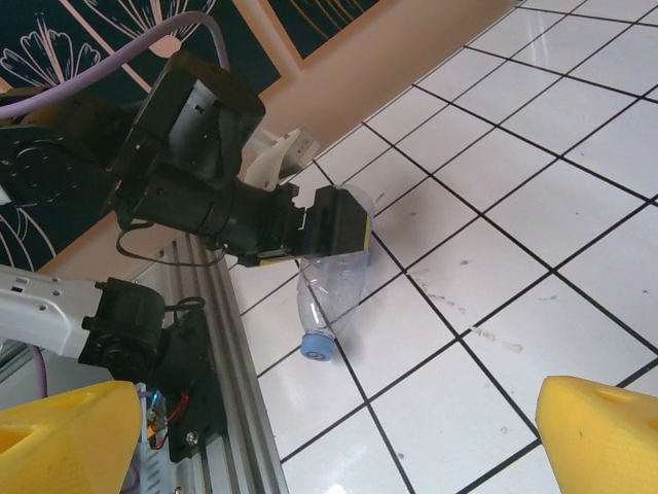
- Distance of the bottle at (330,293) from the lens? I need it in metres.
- about 0.414 m
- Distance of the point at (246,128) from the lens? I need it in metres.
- about 0.272 m
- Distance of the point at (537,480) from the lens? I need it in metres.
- about 0.269 m
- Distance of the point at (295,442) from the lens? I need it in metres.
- about 0.375 m
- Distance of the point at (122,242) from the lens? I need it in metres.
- about 0.708 m
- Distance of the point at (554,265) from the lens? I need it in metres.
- about 0.353 m
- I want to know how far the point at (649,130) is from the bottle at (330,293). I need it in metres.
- about 0.346 m
